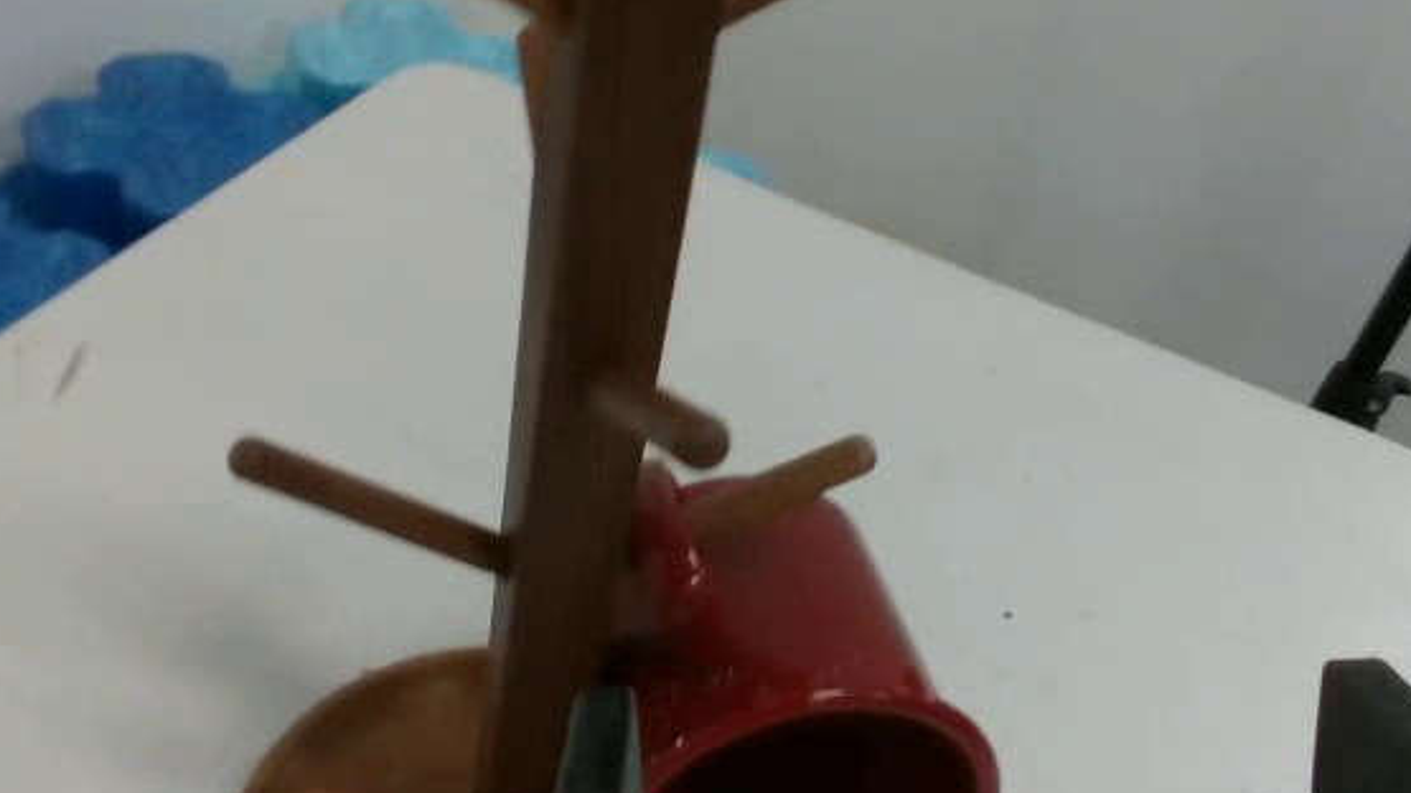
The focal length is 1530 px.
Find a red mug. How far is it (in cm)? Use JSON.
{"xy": [817, 784], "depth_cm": 43.0}
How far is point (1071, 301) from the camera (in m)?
1.138
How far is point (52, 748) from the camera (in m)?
0.434
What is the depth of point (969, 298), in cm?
68.4
